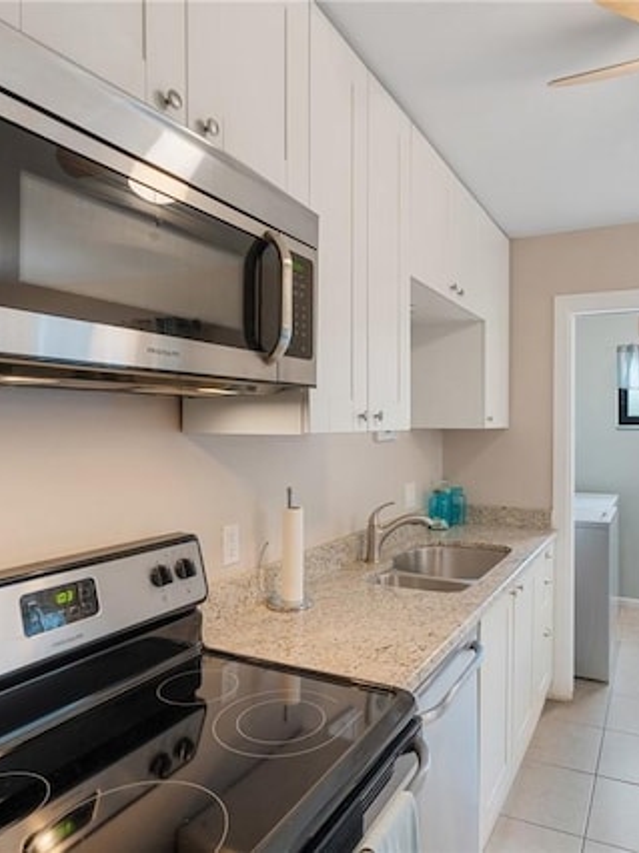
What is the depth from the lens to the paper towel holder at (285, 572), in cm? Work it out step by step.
Edge pixels: (285, 532), (287, 612)
Physical size across the line of sight ≈ 22.6 cm
Size in pixels = √((287 − 285)² + (612 − 532)²) = 80 px
Focal length ≈ 590 px
Depth = focal length × physical size / size in pixels = 590 × 22.6 / 80 = 166.7 cm
